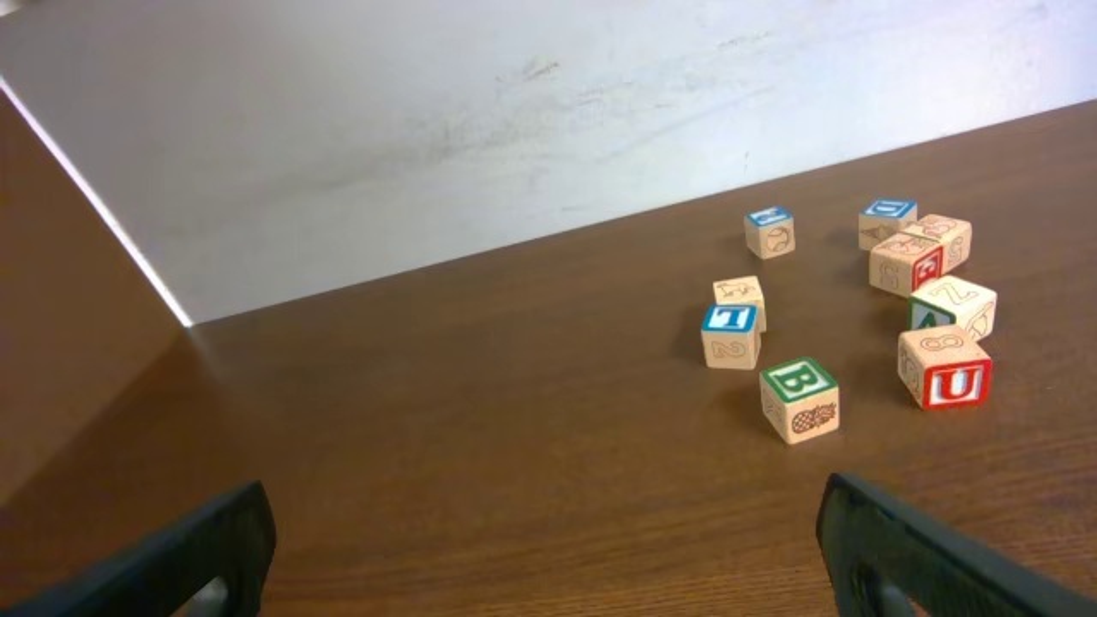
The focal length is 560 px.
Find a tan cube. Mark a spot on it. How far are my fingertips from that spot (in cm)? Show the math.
Where the fingertips would meet: at (545, 506), depth ≈ 9.5 cm
Tan cube: at (904, 257), depth ≈ 36.2 cm
Forward = object depth − fingertip depth = 36.2 − 9.5 = 26.7 cm
Right of the fingertips ≈ 23.3 cm
Down from the fingertips ≈ -6.8 cm
Total distance = √(forward² + right² + down²) = √(26.7² + 23.3² + (-6.8)²) = 36.1 cm
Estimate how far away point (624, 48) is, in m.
0.532
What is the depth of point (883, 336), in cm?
35.2
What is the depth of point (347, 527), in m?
0.342
